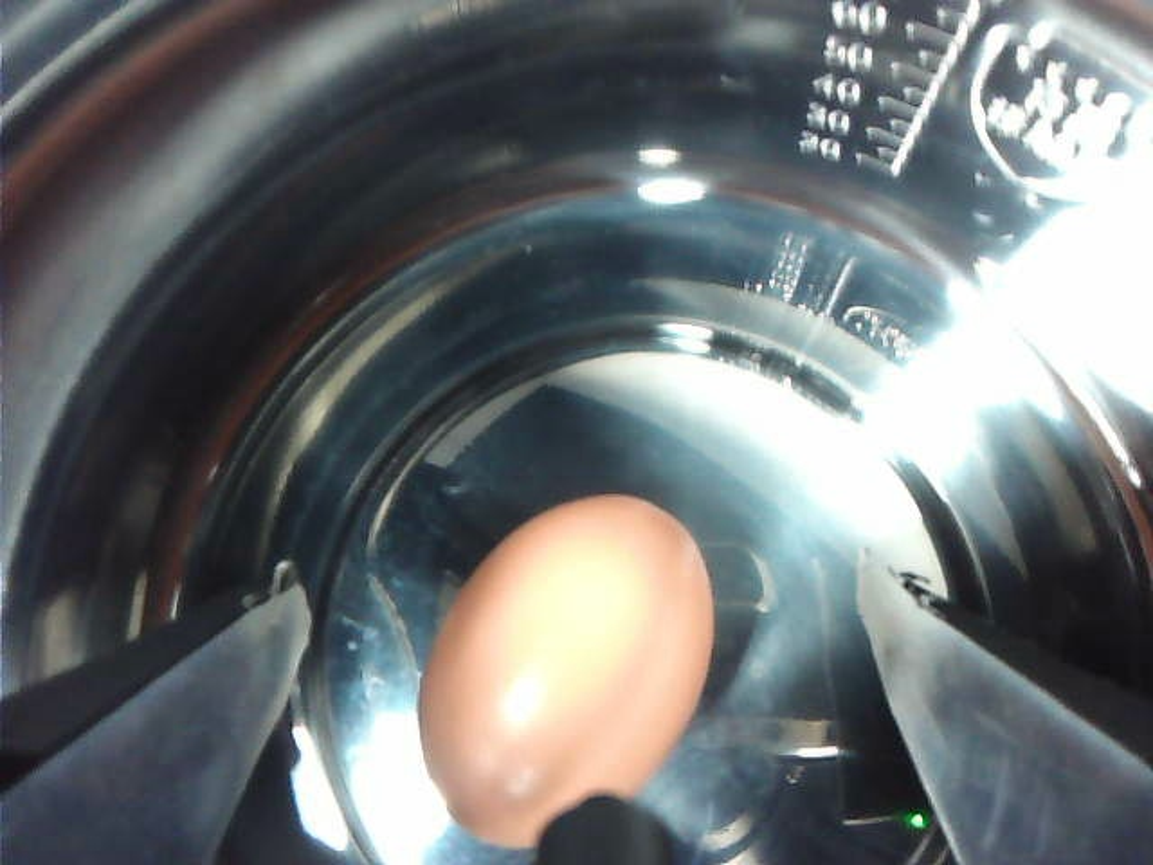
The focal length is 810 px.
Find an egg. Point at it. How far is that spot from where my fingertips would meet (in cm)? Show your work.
Where the fingertips would meet: pixel (590, 586), depth: about 13.4 cm
Egg: pixel (568, 669), depth: about 11.6 cm
Ahead = object depth - fingertip depth = 11.6 - 13.4 = -1.8 cm
Right of the fingertips: about -0.3 cm
Down from the fingertips: about 0.8 cm
Distance = sqrt(ahead^2 + right^2 + down^2) = sqrt((-1.8)^2 + (-0.3)^2 + 0.8^2) = 2.0 cm
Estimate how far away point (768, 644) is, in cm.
17.3
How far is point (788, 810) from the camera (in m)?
0.17
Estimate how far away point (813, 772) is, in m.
0.17
